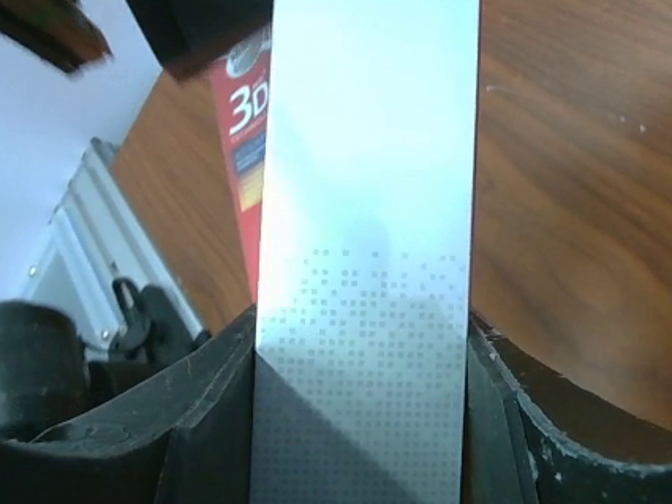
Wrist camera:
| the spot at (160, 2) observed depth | 17.6 centimeters |
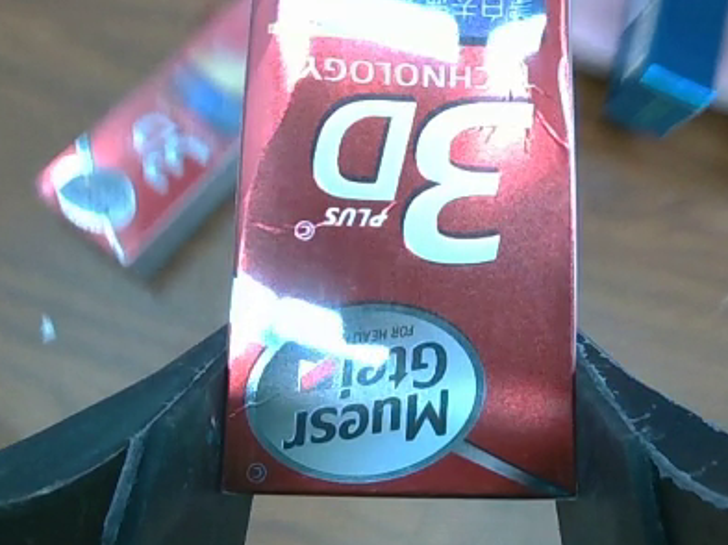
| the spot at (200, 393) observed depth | 10.7 centimeters |
